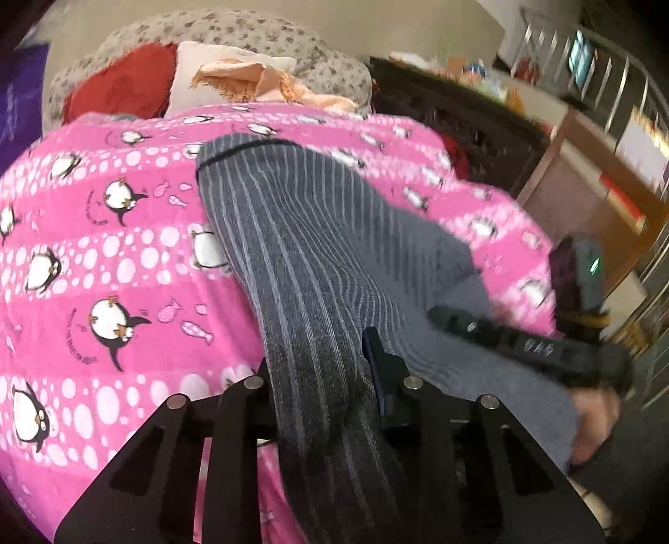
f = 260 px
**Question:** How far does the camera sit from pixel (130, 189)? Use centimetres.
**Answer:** 19.1 cm

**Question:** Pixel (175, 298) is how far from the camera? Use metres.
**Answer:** 0.161 m

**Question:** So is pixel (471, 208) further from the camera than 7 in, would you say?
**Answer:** Yes

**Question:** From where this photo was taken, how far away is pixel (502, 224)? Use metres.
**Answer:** 0.365 m

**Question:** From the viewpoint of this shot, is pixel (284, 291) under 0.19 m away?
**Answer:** Yes

